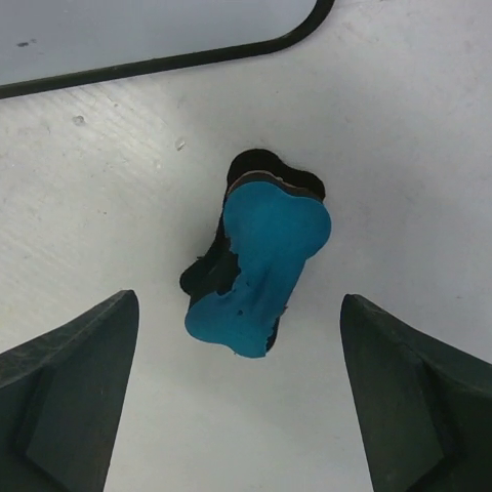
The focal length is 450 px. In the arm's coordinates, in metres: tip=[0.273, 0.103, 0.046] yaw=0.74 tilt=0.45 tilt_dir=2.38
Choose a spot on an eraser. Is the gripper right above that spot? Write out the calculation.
Eraser: pixel (261, 261)
Going straight down, the gripper lands at: (239, 277)
Error right in the image ≈ 0.008 m
Error up in the image ≈ 0.007 m
Image right, in the arm's axes = (cos(yaw), sin(yaw)) = (cos(0.74), sin(0.74)) = (0.738, 0.674)
Image up, in the arm's axes = (-sin(yaw), cos(yaw)) = (-0.674, 0.738)
Move = error right × image right + error up × image up = 0.008 × (0.738, 0.674) + 0.007 × (-0.674, 0.738) = (0.001, 0.011) m
Goal = tip + move = (0.273, 0.103) + (0.001, 0.011) = (0.274, 0.114) m
Length of the move = √(0.001² + 0.011²) = 0.011 m
Lined up (within 0.02 m)? 0.011 < 0.02, so yes
